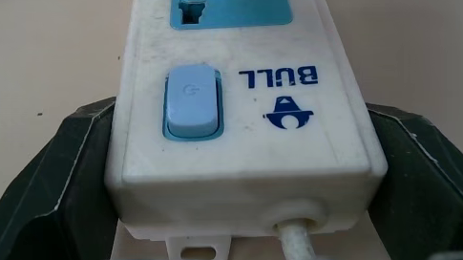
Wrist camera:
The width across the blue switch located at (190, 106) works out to 0.4 inches.
